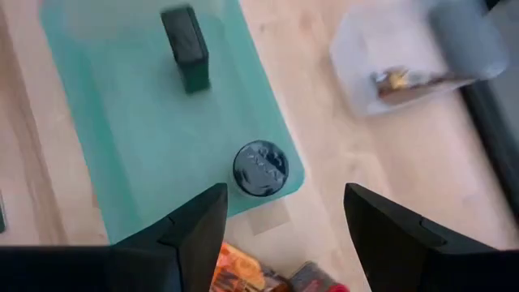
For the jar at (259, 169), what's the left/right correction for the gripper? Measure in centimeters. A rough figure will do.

I'd say 1 centimeter left.

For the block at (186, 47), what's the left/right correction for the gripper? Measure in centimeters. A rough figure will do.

I'd say 8 centimeters left.

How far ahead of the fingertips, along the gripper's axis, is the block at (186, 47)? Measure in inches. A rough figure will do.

6 inches in the pointing direction.

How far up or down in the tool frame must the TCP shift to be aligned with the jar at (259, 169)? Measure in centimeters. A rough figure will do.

You'd move 3 centimeters down.

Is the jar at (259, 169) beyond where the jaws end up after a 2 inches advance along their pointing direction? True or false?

True

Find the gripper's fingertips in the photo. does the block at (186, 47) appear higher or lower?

In the photo, the block at (186, 47) appears higher than the gripper's fingertips.

